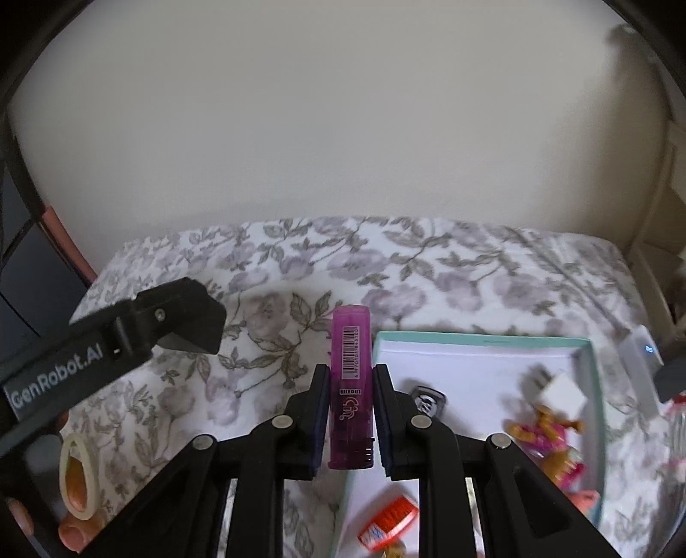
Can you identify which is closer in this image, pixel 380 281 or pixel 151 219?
pixel 380 281

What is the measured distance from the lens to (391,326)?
275 mm

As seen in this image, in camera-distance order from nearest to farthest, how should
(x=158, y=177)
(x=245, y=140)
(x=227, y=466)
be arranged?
(x=227, y=466) → (x=245, y=140) → (x=158, y=177)

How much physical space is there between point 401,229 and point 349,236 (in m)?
0.077

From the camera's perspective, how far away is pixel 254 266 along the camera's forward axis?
0.381 metres

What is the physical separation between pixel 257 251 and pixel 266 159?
15.7 centimetres

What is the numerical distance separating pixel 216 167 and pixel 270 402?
16.73 inches

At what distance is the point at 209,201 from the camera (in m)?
0.471

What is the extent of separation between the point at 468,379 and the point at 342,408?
0.165m

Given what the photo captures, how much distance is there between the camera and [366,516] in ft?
0.539

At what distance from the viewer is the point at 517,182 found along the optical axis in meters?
0.306

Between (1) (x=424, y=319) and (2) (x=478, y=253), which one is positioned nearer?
(1) (x=424, y=319)

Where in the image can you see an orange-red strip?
[69, 249]

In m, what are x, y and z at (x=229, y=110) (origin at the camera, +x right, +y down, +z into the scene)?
(-0.195, -0.316, 0.315)

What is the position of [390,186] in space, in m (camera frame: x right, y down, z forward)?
(0.064, -0.175, 0.369)

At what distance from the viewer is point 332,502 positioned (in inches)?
7.00

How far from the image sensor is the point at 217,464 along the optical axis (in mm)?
58

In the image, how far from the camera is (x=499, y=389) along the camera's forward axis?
20.8 centimetres

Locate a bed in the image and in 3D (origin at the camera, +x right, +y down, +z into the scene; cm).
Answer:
[429, 275], at (9.9, -3.3, 30.9)
